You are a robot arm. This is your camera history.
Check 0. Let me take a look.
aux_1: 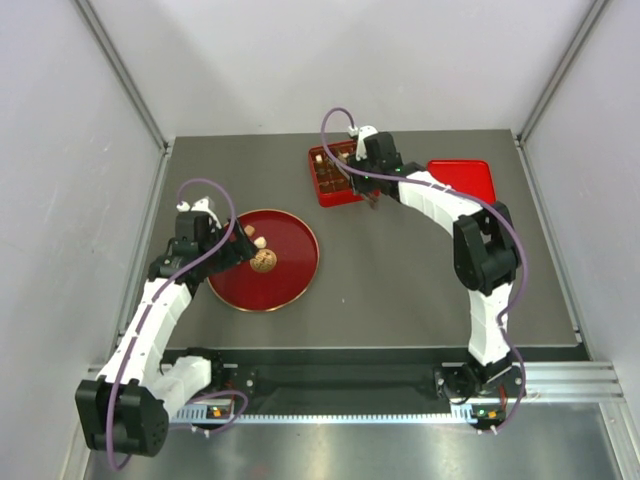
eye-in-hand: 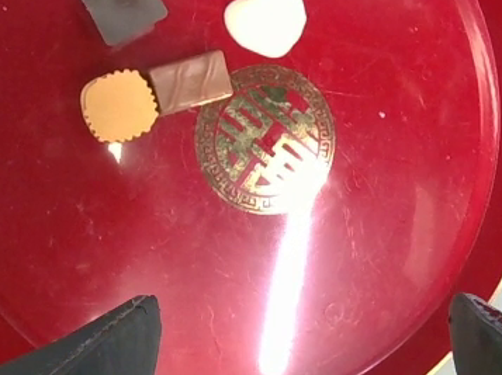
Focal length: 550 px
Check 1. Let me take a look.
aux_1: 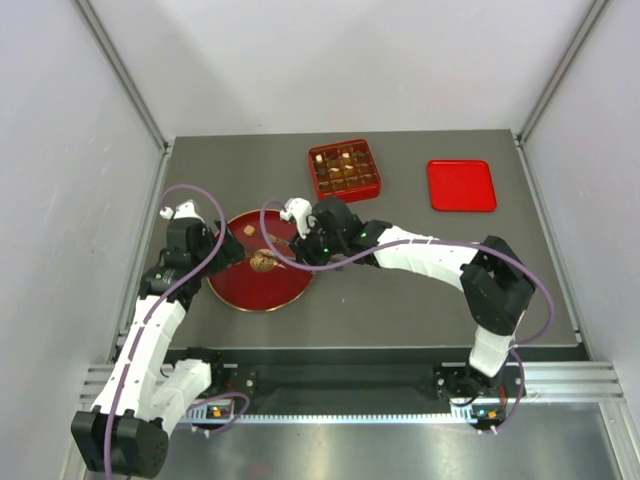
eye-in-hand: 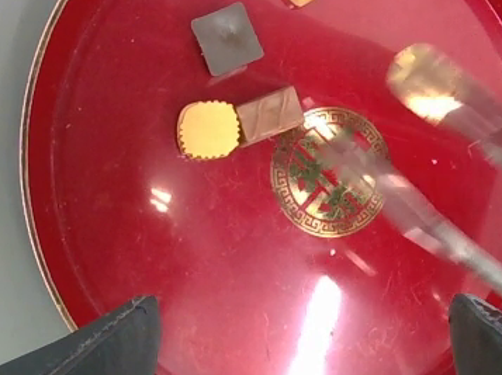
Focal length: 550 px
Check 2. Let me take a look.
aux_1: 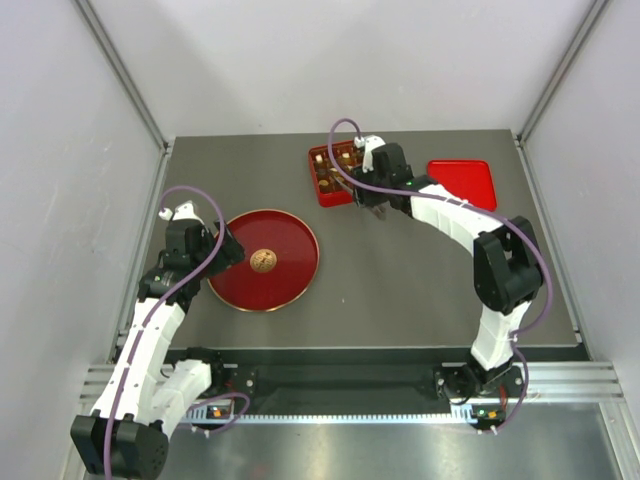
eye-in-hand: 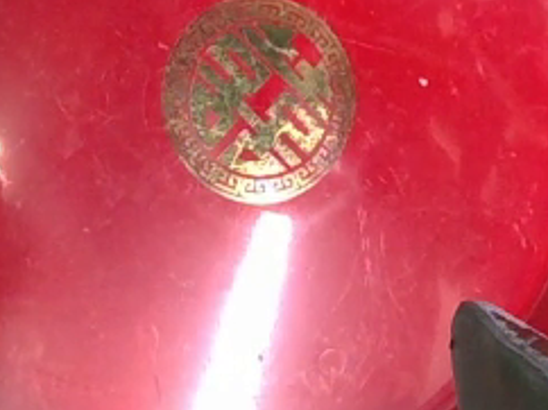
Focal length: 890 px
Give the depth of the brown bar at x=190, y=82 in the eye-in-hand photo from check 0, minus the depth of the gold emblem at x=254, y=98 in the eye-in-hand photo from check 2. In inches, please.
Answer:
-2.8 in
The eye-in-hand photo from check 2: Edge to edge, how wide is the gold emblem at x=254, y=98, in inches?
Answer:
Approximately 2.7 in
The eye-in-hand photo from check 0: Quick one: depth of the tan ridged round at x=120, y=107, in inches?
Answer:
Approximately 8.5 in
